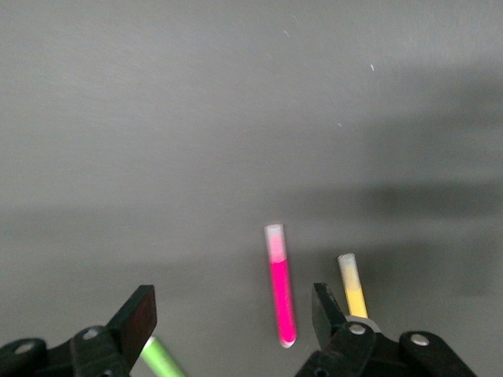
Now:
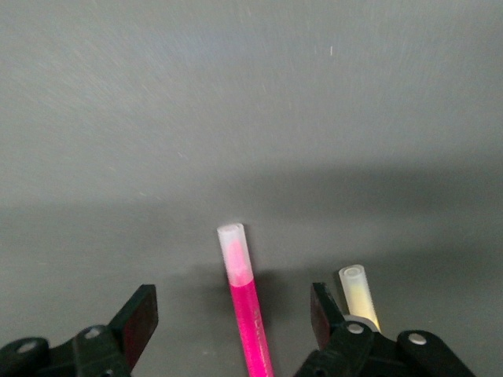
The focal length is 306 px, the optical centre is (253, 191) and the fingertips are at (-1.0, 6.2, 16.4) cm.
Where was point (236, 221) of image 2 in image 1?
[278, 222]
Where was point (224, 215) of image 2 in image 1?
[270, 218]
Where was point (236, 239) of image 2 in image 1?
[276, 234]
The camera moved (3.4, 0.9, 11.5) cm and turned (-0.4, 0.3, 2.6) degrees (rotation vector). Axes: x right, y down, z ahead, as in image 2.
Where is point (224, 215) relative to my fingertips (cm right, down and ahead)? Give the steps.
Same point in image 1: (270, 218)
Lens distortion: small
Without the rotation = (270, 218) rotated by (0.4, -0.3, -2.6) degrees = (270, 215)
Parallax in x = 270 - 224 = 46 px
Pixels from centre = 270 - 253 = 17 px
Depth = (focal length × move right - pixels from centre × move ahead) / parallax = (306 × 3.4 - 17 × 11.5) / 46 = (1040.4 - 195.5) / 46 = 844.9 / 46 = 18.4 cm
Right of the camera = (x - centre x) × depth / focal length = (224 - 253) × 18.4 / 306 = -1.7 cm
Down from the camera = (y - centre y) × depth / focal length = (215 - 191) × 18.4 / 306 = 1.4 cm
From the fingertips = (right, down, depth) - fingertips = (-1.7, 1.4, 18.4) - (-1.0, 6.2, 16.4) = (-0.7, -4.8, 2.0) cm
Would the fingertips close on that exact spot? no
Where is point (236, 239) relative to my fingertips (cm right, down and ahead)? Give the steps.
Same point in image 1: (276, 234)
Lens distortion: small
Without the rotation = (276, 234) rotated by (0.4, -0.3, -2.6) degrees = (276, 231)
Parallax in x = 276 - 236 = 40 px
Pixels from centre = 276 - 253 = 23 px
Depth = (focal length × move right - pixels from centre × move ahead) / parallax = (306 × 3.4 - 23 × 11.5) / 40 = (1040.4 - 264.5) / 40 = 775.9 / 40 = 19.4 cm
Right of the camera = (x - centre x) × depth / focal length = (236 - 253) × 19.4 / 306 = -1.1 cm
Down from the camera = (y - centre y) × depth / focal length = (239 - 191) × 19.4 / 306 = 3.0 cm
From the fingertips = (right, down, depth) - fingertips = (-1.1, 3.0, 19.4) - (-1.0, 6.2, 16.4) = (-0.1, -3.2, 3.0) cm
Would the fingertips close on that exact spot? no
